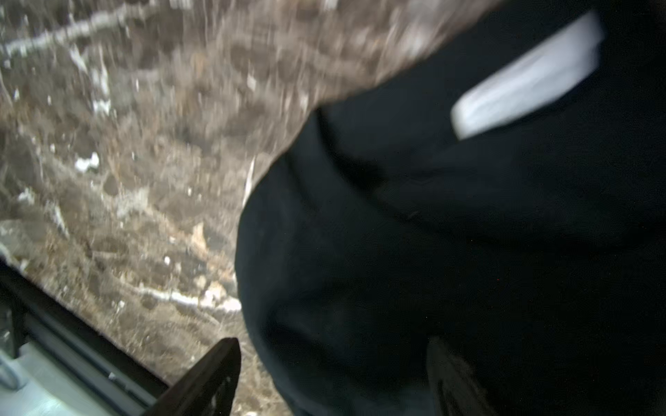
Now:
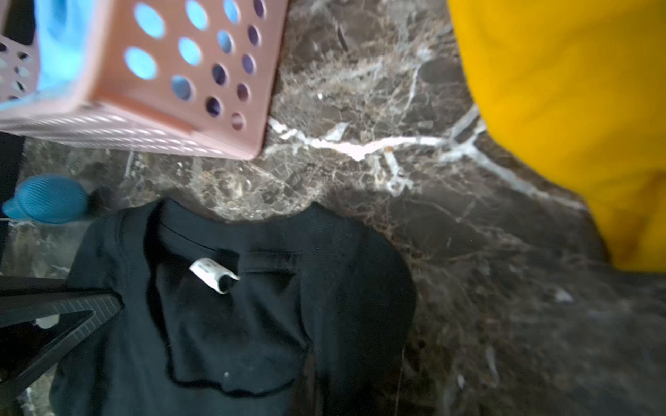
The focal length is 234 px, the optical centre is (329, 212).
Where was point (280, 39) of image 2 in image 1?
out of view
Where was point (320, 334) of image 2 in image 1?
moved
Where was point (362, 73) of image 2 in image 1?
out of view
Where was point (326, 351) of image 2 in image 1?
moved
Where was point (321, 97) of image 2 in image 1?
out of view
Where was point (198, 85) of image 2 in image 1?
out of view
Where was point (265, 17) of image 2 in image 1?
out of view
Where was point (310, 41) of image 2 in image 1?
out of view
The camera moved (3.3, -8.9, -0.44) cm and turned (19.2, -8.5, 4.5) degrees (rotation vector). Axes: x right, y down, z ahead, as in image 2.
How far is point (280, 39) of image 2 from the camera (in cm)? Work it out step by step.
In image 1: out of view, so can't triangulate
Depth by eye ~ 14.4 cm
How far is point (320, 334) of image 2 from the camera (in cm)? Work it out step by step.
In image 1: it moved, so can't triangulate
Depth by eye ~ 8.7 cm
